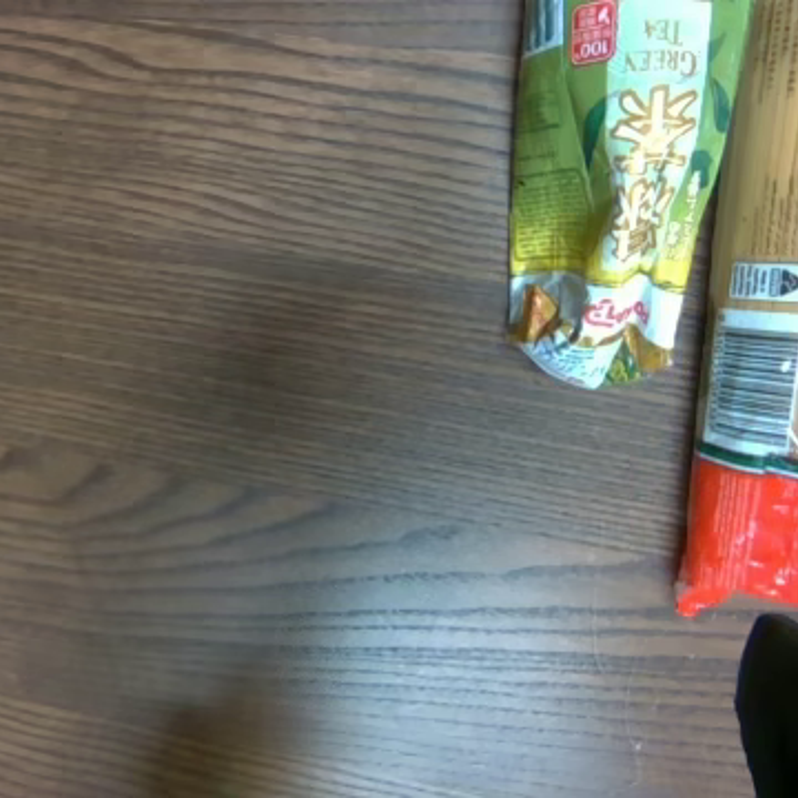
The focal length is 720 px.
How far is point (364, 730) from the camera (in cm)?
30.6
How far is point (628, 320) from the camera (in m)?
0.211
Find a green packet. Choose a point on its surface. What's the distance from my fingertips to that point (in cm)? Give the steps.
Where the fingertips would meet: pixel (342, 657), depth ≈ 9.5 cm
Green packet: pixel (628, 74), depth ≈ 18.7 cm
Forward = object depth - fingertip depth = 18.7 - 9.5 = 9.2 cm
Right of the fingertips ≈ 7.4 cm
Down from the fingertips ≈ -11.9 cm
Distance = √(forward² + right² + down²) = √(9.2² + 7.4² + (-11.9)²) = 16.8 cm
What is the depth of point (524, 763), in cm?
29.8
